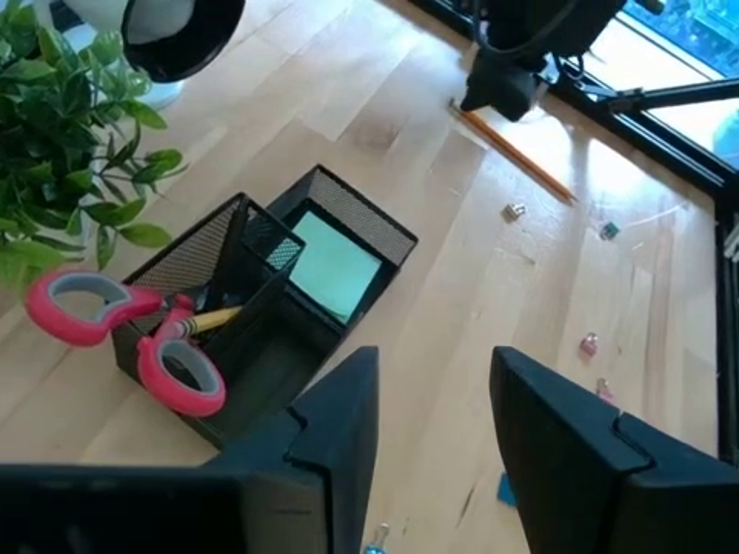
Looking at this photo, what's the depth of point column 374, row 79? 22.9 inches
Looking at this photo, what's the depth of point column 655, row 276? 22.8 inches
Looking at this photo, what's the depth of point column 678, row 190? 27.6 inches
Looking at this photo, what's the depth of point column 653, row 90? 26.4 inches
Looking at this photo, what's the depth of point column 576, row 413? 2.8 inches
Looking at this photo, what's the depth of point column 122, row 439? 12.2 inches
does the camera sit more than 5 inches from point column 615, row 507 no
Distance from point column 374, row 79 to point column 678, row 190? 18.2 inches
